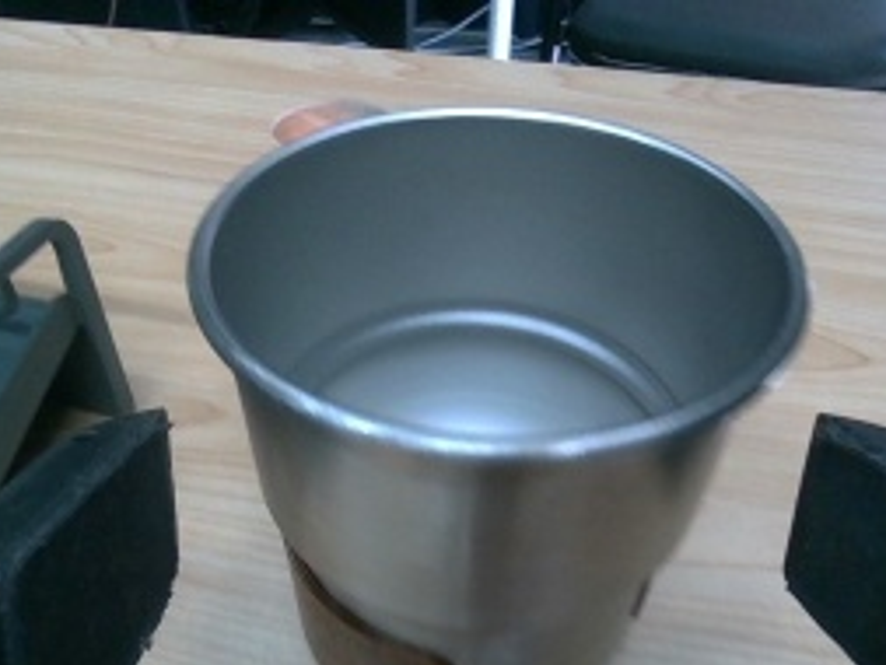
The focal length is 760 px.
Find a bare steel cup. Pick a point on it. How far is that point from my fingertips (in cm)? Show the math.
Where the fingertips would meet: pixel (465, 463), depth ≈ 11.2 cm
Bare steel cup: pixel (502, 288), depth ≈ 14.7 cm
Ahead = object depth - fingertip depth = 14.7 - 11.2 = 3.5 cm
Right of the fingertips ≈ 1.0 cm
Down from the fingertips ≈ -3.2 cm
Straight-line distance = sqrt(ahead^2 + right^2 + down^2) = sqrt(3.5^2 + 1.0^2 + (-3.2)^2) = 4.8 cm
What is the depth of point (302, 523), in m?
0.101
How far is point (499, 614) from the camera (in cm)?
9.8
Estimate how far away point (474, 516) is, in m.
0.081
